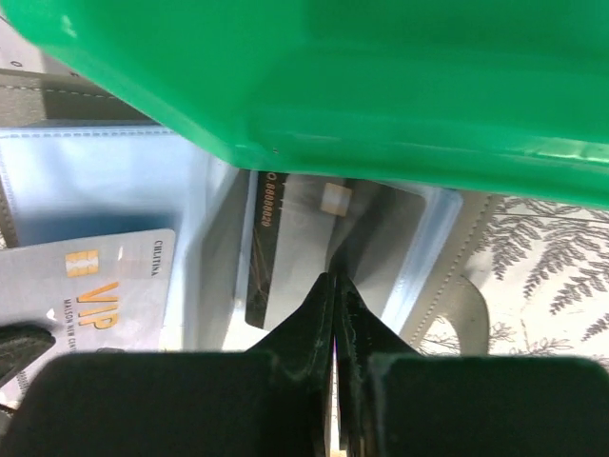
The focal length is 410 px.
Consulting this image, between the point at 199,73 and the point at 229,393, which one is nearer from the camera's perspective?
the point at 229,393

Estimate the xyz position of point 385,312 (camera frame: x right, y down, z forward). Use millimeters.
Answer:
(31, 32, 152)

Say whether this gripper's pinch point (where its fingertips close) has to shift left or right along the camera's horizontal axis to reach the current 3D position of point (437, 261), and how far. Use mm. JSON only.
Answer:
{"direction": "right", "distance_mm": 35}

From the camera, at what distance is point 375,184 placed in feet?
0.399

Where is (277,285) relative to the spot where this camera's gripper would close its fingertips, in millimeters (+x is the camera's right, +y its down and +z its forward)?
(-22, 2, 13)

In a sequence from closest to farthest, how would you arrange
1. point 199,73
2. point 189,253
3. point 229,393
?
1. point 229,393
2. point 199,73
3. point 189,253

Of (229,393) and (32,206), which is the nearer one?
(229,393)

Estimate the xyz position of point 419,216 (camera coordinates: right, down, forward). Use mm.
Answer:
(35, -4, 125)

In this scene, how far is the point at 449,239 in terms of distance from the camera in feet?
0.436

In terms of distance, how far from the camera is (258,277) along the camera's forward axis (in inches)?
6.41

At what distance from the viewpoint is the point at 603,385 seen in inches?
1.18

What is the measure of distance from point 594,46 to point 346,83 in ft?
0.207

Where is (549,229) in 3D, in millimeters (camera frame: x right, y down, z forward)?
(79, 0, 126)

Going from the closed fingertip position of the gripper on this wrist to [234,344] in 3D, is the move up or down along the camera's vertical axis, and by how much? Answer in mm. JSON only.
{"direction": "down", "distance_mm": 36}

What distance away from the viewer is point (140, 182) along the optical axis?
127 mm

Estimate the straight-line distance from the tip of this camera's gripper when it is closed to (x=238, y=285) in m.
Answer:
0.043

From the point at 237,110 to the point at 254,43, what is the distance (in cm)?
1.7

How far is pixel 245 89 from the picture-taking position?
0.084 metres

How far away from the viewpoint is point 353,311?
0.104m

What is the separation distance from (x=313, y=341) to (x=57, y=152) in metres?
0.086

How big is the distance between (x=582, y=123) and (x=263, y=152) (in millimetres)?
62

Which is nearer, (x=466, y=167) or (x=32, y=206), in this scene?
(x=466, y=167)

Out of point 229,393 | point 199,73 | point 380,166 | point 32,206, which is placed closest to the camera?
point 229,393

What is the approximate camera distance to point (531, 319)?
147 millimetres

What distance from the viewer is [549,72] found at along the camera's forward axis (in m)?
0.090

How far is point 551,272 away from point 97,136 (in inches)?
5.79

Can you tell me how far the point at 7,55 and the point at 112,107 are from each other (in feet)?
0.198
